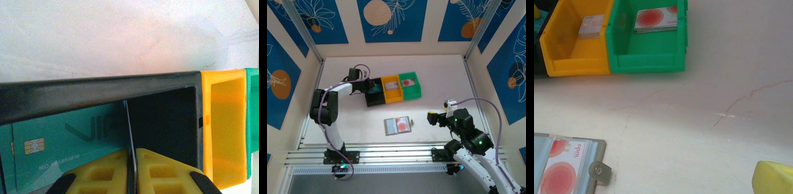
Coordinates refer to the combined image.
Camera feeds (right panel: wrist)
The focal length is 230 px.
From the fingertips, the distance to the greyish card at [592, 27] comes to 42.5 cm.
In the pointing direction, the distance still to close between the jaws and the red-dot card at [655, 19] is 38.7 cm.
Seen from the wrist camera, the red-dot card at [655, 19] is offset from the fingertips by 2.9 cm right.
